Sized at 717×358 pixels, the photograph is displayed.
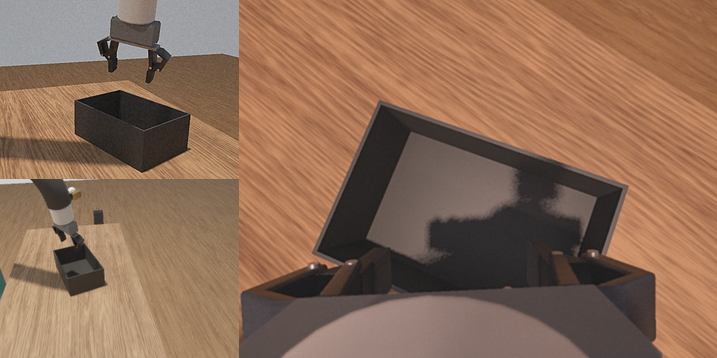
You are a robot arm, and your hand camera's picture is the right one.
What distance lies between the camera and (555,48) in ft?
1.11

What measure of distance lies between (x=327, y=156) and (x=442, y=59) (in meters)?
0.17

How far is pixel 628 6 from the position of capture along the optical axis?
1164 mm

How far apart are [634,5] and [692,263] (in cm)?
119.3

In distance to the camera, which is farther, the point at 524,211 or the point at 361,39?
the point at 361,39

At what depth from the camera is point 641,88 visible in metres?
0.32

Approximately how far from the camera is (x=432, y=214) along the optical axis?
0.33 m

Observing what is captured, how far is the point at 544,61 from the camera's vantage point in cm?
33.9

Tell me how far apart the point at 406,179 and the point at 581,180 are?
0.18m

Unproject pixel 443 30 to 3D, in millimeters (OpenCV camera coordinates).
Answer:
(-39, -168, 358)

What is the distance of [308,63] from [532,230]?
12.51 inches

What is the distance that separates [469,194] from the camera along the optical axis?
0.32 m

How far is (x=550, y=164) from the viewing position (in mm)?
243

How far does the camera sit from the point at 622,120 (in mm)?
320

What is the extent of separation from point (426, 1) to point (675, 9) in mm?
1173

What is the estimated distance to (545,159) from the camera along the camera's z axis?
0.796 feet

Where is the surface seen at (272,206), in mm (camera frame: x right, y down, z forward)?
(-224, 30, 351)

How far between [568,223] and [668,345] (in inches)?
5.36

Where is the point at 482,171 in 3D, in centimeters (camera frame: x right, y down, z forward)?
(0.4, -0.8, 32.6)
